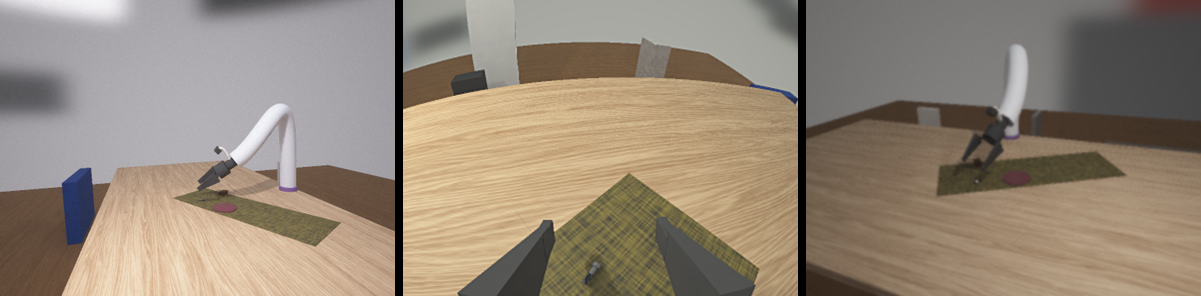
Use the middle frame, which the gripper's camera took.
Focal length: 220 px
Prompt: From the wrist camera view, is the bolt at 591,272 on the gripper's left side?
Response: Yes.

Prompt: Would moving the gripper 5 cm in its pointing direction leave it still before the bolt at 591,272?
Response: No.

